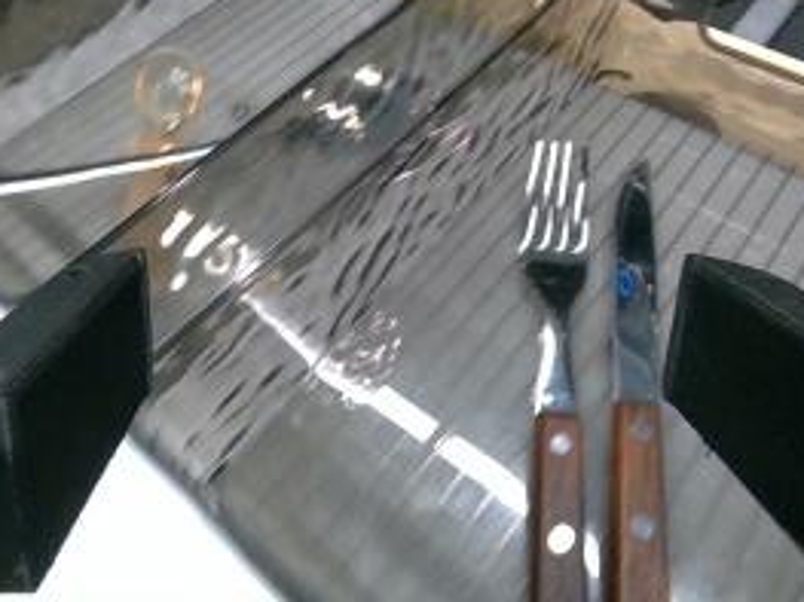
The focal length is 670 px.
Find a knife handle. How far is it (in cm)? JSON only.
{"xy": [637, 521], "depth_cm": 18.4}
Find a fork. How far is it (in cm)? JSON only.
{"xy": [554, 236], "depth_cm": 25.2}
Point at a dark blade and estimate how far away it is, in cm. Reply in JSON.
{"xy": [637, 386], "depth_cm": 21.1}
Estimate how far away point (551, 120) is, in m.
0.288
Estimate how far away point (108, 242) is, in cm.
17.2
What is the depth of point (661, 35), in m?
0.278
